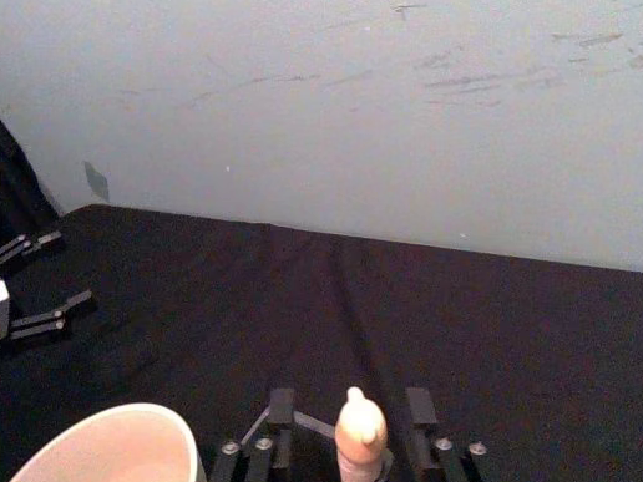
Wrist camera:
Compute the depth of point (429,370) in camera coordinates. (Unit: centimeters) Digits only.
35.5

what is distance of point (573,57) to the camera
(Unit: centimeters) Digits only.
32.0

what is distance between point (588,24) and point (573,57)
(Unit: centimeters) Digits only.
2.2

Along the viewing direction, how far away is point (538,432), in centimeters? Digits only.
29.3

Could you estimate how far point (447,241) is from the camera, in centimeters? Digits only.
47.4

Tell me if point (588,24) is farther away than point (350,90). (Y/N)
N

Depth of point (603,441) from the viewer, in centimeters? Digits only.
27.8

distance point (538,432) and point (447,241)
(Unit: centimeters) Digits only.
21.6

